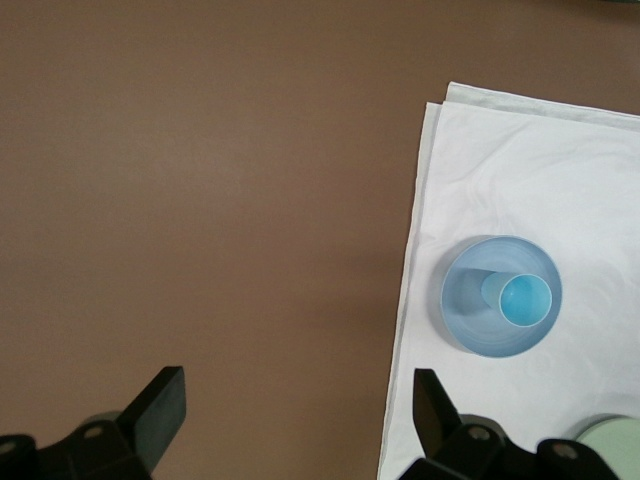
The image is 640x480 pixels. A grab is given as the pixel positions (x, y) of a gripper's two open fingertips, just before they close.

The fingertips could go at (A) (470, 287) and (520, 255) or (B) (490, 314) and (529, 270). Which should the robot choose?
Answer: B

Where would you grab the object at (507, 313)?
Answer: [[500, 321], [526, 268]]

